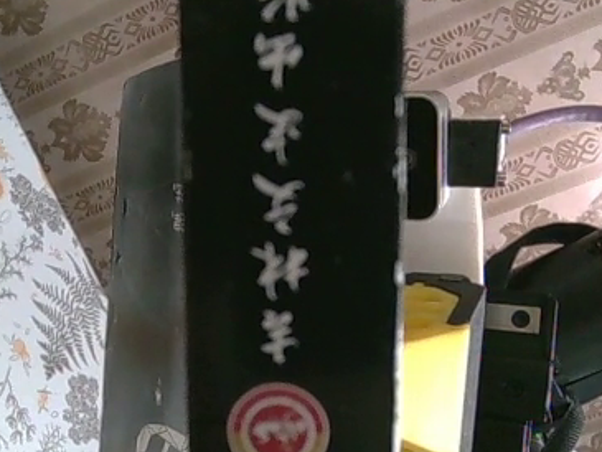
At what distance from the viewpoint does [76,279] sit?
23.92 inches

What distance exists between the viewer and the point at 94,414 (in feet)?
1.795

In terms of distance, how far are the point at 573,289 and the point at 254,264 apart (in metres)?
0.246

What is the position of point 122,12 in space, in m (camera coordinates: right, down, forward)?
(-0.181, -0.214, 0.661)

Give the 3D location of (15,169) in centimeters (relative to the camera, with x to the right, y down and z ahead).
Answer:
(-26.0, -5.1, 58.1)

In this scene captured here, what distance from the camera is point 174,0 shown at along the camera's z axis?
2.151ft

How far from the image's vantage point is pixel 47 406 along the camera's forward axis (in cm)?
48.9

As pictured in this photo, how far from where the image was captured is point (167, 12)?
25.92 inches

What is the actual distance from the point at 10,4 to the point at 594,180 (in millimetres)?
624

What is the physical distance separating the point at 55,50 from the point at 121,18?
0.259 ft

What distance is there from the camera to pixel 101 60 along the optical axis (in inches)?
26.50

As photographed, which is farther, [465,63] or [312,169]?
[465,63]

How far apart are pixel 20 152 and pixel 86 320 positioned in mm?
169

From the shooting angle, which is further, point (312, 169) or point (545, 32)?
point (545, 32)

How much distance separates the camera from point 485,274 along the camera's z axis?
29.4 centimetres

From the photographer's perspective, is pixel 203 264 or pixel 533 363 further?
pixel 533 363

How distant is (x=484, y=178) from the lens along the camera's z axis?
0.219m

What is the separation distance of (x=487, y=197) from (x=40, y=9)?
19.68 inches

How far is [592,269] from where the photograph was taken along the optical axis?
0.268 m

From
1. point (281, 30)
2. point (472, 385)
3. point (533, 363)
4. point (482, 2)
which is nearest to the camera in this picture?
point (281, 30)

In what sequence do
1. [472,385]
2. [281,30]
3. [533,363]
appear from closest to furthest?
[281,30] → [472,385] → [533,363]

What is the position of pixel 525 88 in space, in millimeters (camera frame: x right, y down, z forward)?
(220, -134, 652)

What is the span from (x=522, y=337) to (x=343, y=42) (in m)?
0.187
